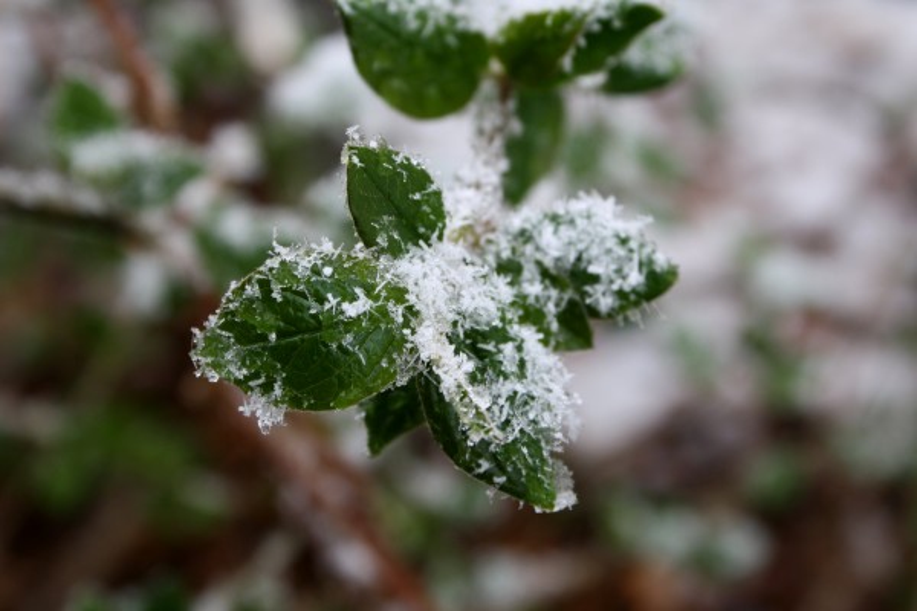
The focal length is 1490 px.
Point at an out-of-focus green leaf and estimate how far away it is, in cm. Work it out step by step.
Location: (135, 167)
Edges: (71, 161), (200, 173)
Size in pixels = sqrt((200 - 71)^2 + (173 - 161)^2) = 130 px
Actual size: about 2.1 cm
Distance = focal length * actual size / size in pixels = 1490 * 2.1 / 130 = 24.1 cm
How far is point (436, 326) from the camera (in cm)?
14.9
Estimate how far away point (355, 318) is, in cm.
14.6
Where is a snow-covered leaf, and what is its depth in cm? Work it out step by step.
Location: (309, 330)
Edges: (194, 345), (404, 316)
Size in pixels = sqrt((404 - 194)^2 + (345 - 316)^2) = 212 px
Actual size: about 2.1 cm
Distance = focal length * actual size / size in pixels = 1490 * 2.1 / 212 = 14.8 cm
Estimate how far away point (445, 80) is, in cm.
18.7
